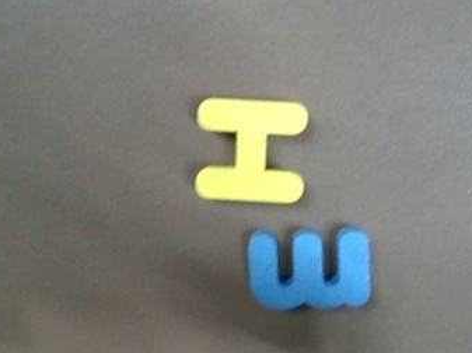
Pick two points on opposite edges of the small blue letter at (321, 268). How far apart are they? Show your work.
True size ≈ 3.8 cm
Edges: (248, 271), (371, 267)
Apparent size = √((371 − 248)² + (271 − 267)²) = 123 px
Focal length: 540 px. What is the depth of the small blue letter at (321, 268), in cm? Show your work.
Distance from the camera = focal length × true size / apparent size = 540 × 3.8 / 123 = 16.7 cm
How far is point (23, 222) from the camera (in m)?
0.176
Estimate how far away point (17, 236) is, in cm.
17.7
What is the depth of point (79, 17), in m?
0.164
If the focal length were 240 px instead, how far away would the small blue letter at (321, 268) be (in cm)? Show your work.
Distance from the camera = focal length × true size / apparent size = 240 × 3.8 / 123 = 7.4 cm
